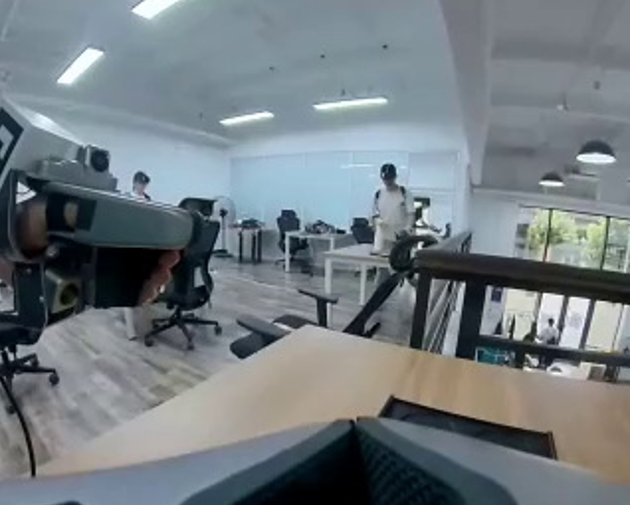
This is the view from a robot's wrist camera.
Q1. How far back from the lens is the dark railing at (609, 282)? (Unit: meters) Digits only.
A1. 0.55

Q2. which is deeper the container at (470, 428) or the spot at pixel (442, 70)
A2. spot at pixel (442, 70)

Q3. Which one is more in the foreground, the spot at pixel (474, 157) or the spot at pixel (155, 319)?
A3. spot at pixel (155, 319)

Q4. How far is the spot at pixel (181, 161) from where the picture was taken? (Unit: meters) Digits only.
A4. 5.80

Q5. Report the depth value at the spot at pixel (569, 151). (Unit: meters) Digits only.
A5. 4.98

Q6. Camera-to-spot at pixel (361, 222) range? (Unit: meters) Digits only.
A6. 5.01

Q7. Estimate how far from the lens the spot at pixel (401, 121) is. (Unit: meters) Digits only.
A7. 5.15

